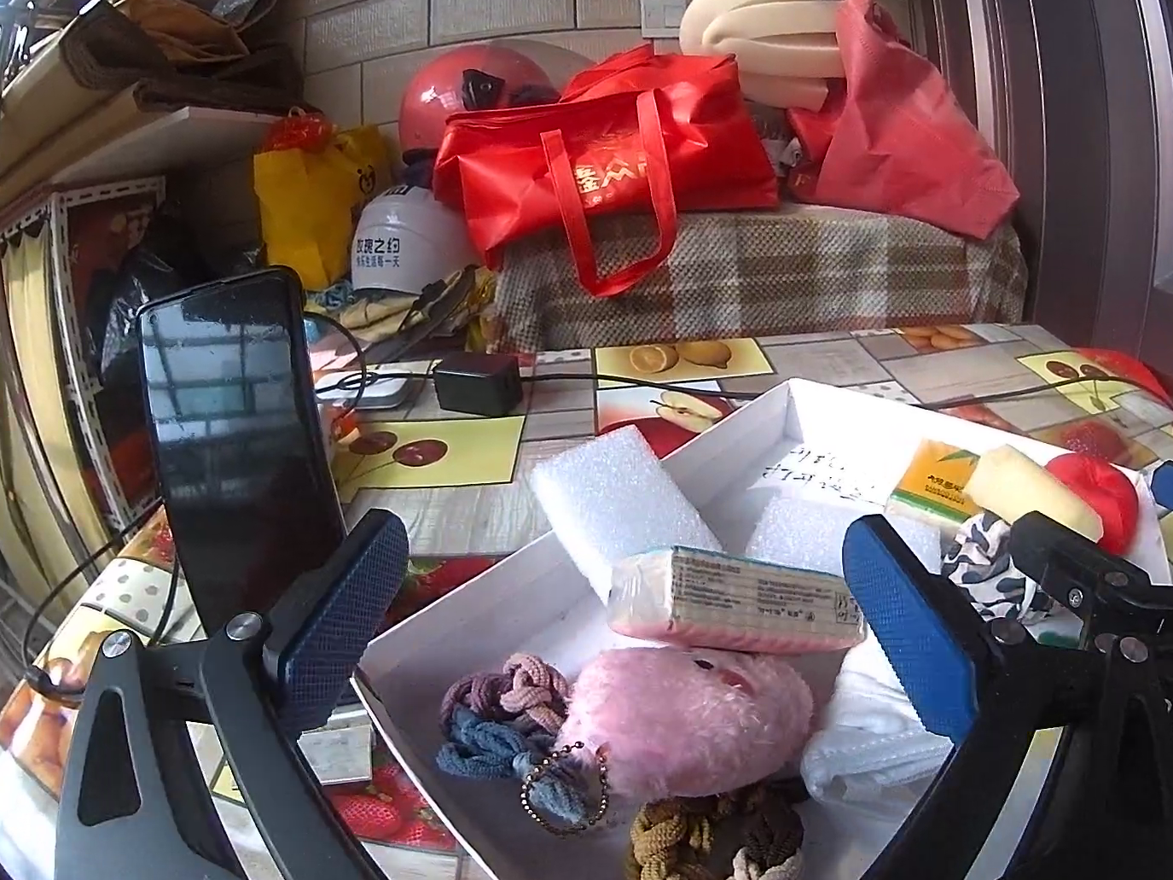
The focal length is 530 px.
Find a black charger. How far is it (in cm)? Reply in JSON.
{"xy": [482, 384], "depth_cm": 39.7}
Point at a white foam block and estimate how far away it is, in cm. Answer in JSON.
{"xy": [610, 500], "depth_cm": 20.0}
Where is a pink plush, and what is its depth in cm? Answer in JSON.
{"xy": [676, 719], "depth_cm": 10.4}
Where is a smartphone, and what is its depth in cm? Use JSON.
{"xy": [245, 480], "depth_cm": 14.5}
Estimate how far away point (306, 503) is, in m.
0.15
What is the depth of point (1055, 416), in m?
0.33
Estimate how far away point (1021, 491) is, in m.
0.16
